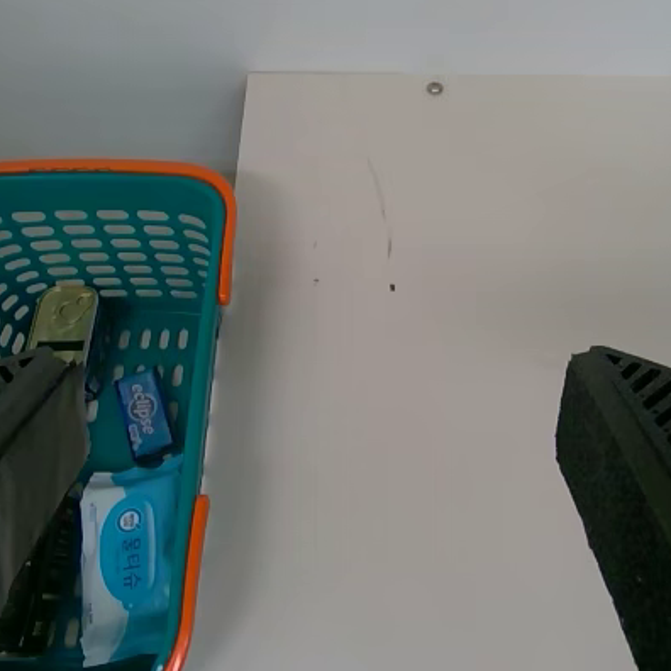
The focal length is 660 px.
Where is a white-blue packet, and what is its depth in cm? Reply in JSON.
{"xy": [127, 565], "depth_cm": 48.5}
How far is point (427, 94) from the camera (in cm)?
58.5
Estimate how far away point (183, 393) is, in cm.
60.6
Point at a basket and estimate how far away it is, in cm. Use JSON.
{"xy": [219, 199], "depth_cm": 46.6}
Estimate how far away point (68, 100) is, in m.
0.622
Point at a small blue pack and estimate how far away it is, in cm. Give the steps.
Position in the image: (146, 417)
Endpoints: (124, 419), (165, 409)
Size in the image = √((165 - 124)² + (419 - 409)²) = 42 px
Physical size ≈ 3.6 cm
Distance = focal length · physical size / size in the image = 660 · 3.6 / 42 = 56.6 cm
